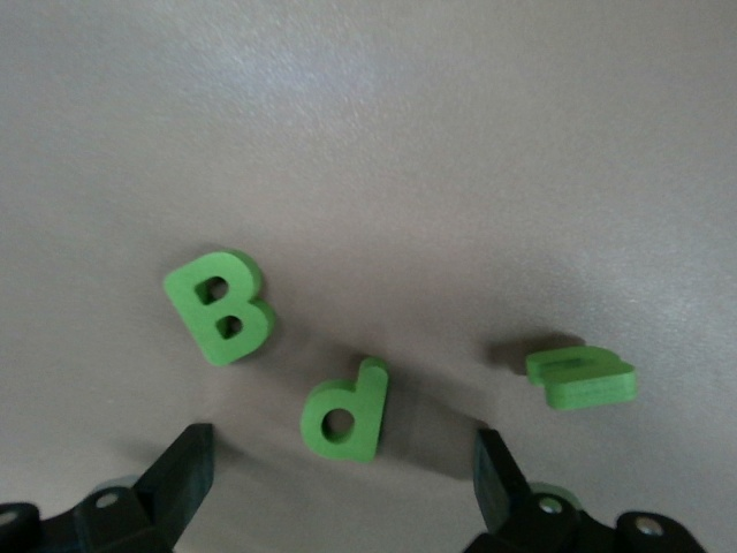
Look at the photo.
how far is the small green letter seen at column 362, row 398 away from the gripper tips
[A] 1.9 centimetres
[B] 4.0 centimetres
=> B
